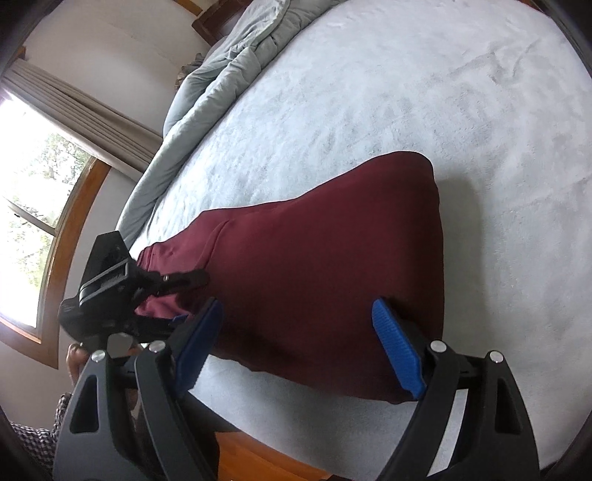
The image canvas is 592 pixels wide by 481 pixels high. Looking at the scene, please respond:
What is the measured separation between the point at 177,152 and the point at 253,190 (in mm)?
581

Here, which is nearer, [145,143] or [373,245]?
[373,245]

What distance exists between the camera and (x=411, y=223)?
12.5cm

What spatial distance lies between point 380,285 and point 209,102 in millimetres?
875

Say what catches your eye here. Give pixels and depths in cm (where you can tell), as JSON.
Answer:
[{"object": "window", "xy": [33, 185]}, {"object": "rumpled grey blanket", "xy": [229, 67], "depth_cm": 69.3}, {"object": "pants", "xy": [315, 259], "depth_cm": 15.5}]

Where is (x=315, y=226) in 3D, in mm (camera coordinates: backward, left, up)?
(-165, -13, 12)

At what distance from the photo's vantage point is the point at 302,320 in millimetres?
149

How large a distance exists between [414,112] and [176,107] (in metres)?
1.174

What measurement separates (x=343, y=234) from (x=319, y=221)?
2.4cm

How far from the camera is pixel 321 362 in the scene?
0.447ft

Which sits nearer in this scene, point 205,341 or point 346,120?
point 205,341

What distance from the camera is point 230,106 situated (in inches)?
29.12

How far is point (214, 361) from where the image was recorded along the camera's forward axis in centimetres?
25.0

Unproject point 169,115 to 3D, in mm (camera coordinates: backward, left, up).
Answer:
(-942, 700, 695)

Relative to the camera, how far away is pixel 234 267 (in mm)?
197

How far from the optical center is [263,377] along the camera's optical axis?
0.197 m

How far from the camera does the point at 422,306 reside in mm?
108

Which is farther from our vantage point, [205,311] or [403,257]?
[403,257]
